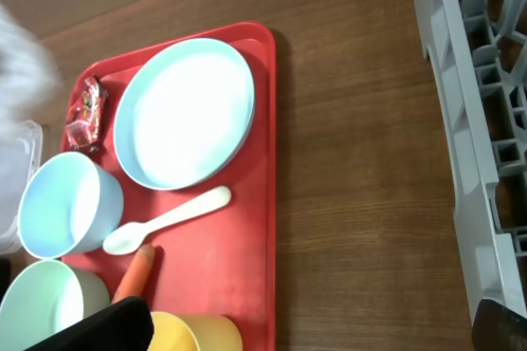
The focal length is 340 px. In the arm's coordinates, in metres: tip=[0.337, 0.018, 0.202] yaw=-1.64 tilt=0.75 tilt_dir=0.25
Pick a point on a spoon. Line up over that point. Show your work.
Spoon: at (125, 238)
Where the gripper would land: (379, 296)
Offset right in the picture ~ -0.269 m
Offset up in the picture ~ 0.057 m
Picture right, in the arm's axes = (cos(yaw), sin(yaw)) = (cos(-1.64), sin(-1.64)) = (-0.069, -0.998)
Picture up, in the arm's axes = (-sin(yaw), cos(yaw)) = (0.998, -0.069)
Move = offset right * picture right + offset up * picture up = -0.269 * (-0.069, -0.998) + 0.057 * (0.998, -0.069) = (0.075, 0.265) m
Goal = tip + move = (0.337, 0.018) + (0.075, 0.265) = (0.412, 0.283) m
Length of the move = sqrt(0.075**2 + 0.265**2) = 0.275 m
Lined up before moving (within 0.02 m)? 0.275 >= 0.02, so no
